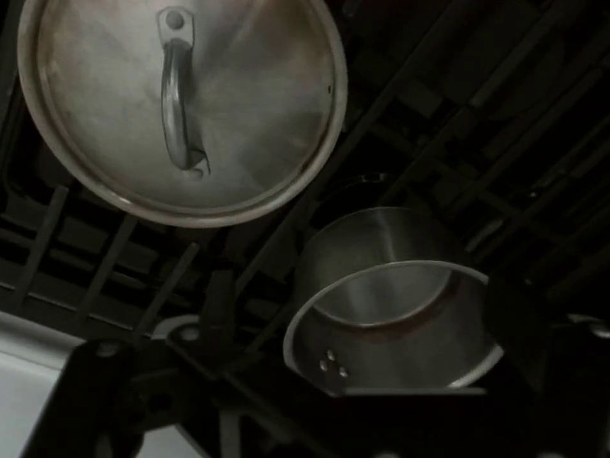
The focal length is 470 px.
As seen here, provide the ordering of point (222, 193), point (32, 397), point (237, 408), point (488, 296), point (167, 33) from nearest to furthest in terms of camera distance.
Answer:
point (237, 408)
point (488, 296)
point (167, 33)
point (222, 193)
point (32, 397)

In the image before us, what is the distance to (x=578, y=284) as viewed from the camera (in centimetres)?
41.7

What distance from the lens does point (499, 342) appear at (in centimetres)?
15.5

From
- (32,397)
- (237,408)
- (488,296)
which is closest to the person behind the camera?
(237,408)

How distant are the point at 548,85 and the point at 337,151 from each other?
14.2 centimetres

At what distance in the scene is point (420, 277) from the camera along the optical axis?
0.393m

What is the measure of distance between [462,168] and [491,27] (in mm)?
94

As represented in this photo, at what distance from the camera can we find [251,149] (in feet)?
0.994

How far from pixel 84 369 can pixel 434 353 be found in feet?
1.161

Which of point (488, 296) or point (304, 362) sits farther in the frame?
point (304, 362)

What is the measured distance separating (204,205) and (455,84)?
185mm

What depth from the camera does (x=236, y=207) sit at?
1.086 feet

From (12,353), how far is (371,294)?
1.159ft

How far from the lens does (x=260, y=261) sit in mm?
369

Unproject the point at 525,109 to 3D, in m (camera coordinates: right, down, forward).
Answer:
(0.147, -0.080, 0.323)

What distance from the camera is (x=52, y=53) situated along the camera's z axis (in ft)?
0.855

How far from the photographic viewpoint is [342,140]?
31.5 centimetres

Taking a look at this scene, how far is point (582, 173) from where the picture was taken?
0.357m

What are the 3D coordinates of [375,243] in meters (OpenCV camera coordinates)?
(0.047, 0.010, 0.321)

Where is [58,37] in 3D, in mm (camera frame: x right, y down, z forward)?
(-139, -108, 255)

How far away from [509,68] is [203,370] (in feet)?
0.929

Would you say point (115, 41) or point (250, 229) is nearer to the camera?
point (115, 41)
